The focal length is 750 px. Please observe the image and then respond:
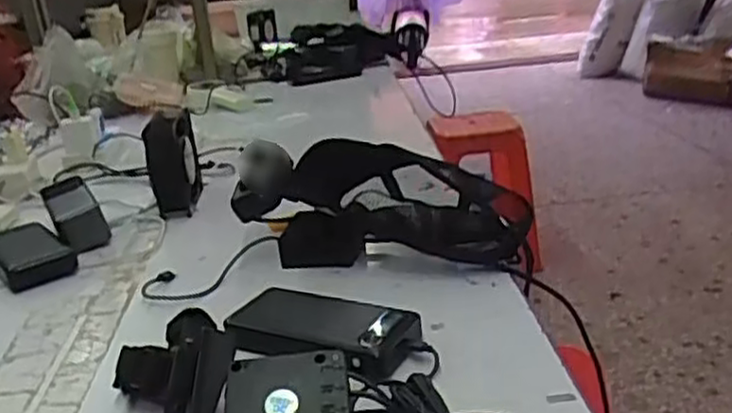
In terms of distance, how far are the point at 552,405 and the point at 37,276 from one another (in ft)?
1.896

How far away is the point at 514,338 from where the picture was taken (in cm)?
61.5

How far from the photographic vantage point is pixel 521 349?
600 mm

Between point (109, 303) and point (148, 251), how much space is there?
0.402 feet

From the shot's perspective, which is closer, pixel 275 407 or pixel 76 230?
pixel 275 407

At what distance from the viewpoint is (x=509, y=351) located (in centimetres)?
59.7

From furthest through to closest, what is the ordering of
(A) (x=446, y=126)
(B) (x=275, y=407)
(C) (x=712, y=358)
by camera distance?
(A) (x=446, y=126), (C) (x=712, y=358), (B) (x=275, y=407)

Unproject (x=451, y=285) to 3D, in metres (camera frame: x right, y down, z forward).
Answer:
(0.081, 0.075, 0.712)

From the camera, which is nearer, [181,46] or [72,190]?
[72,190]

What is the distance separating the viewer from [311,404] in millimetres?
465

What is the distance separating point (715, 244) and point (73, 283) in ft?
7.126

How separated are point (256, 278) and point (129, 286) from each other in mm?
143

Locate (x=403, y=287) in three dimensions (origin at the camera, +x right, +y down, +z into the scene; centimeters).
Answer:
(3.6, 7.8, 72.4)

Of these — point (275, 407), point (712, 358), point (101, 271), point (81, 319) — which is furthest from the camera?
point (712, 358)

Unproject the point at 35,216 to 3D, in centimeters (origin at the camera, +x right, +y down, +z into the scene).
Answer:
(-45.0, 1.4, 102.7)

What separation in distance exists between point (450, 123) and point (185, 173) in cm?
138.4

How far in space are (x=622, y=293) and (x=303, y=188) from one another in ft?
5.076

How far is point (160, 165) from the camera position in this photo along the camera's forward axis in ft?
3.291

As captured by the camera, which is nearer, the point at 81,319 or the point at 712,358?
the point at 81,319

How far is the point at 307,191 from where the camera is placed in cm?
83.9

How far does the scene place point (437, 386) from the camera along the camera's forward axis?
0.545 m

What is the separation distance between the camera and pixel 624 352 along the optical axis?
1.876 metres

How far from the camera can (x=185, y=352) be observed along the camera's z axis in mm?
522
